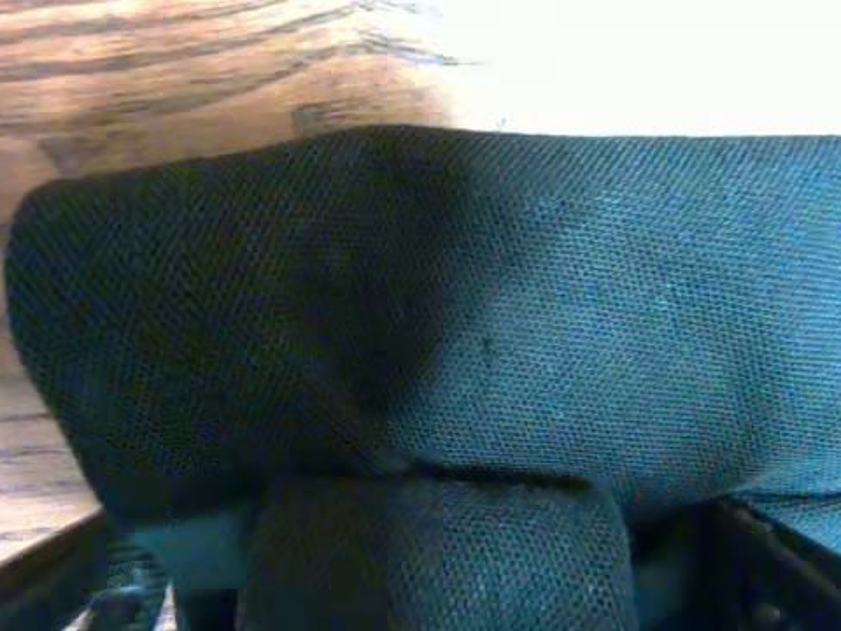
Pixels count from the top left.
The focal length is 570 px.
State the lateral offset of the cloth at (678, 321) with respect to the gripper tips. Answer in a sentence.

In the left-right direction, the cloth at (678, 321) is displaced from the claw by 3.1 cm to the right.

